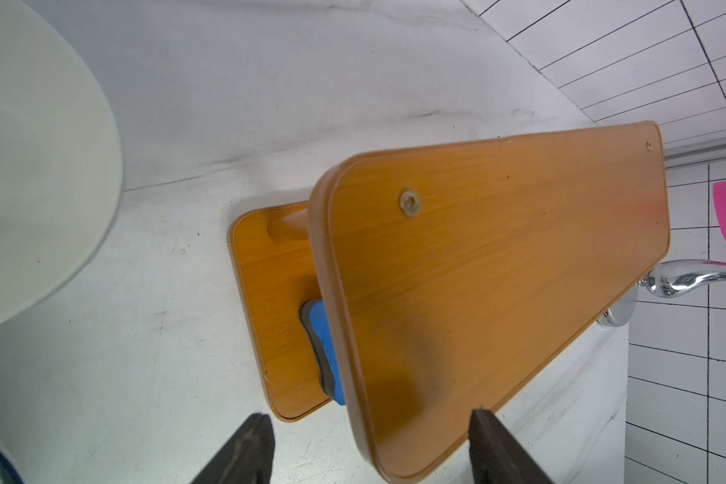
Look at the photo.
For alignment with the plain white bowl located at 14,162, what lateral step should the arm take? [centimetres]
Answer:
16.4 cm to the left, more or less.
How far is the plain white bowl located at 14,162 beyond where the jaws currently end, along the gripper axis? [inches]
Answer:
Roughly 3.4 in.
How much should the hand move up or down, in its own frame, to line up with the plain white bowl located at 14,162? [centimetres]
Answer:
Move 5.5 cm up.
